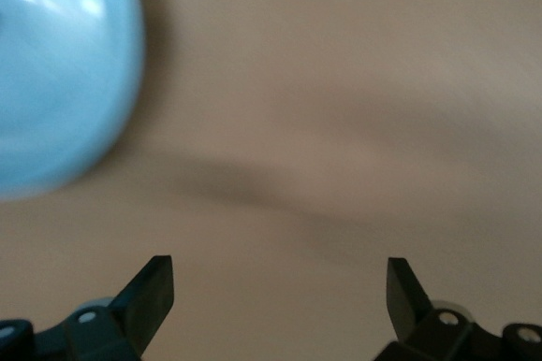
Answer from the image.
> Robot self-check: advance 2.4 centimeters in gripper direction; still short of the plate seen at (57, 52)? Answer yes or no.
Yes
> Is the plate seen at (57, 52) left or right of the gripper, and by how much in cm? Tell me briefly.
Around 13.4 centimeters to the left.
